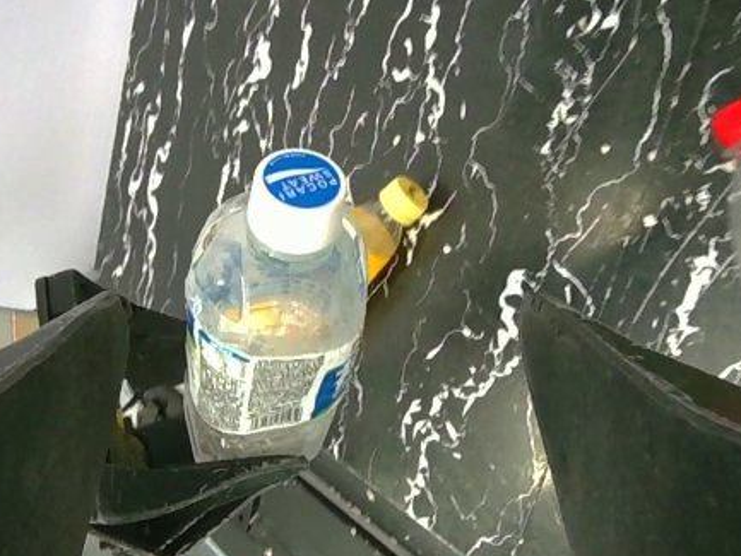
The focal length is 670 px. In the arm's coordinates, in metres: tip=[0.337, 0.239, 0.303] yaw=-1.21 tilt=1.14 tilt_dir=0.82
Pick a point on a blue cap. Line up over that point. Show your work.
Blue cap: at (298, 190)
Where the gripper would land: (705, 289)
Error right in the image ≈ -0.043 m
Error up in the image ≈ 0.034 m
Image right, in the arm's axes = (cos(yaw), sin(yaw)) = (cos(-1.21), sin(-1.21)) = (0.353, -0.936)
Image up, in the arm's axes = (-sin(yaw), cos(yaw)) = (0.936, 0.353)
Move = error right × image right + error up × image up = -0.043 × (0.353, -0.936) + 0.034 × (0.936, 0.353) = (0.017, 0.052) m
Goal = tip + move = (0.337, 0.239) + (0.017, 0.052) = (0.354, 0.291) m
Distance to move = √(0.017² + 0.052²) = 0.055 m
Lined up before moving (within 0.02 m)? 0.055 ≥ 0.02, so no
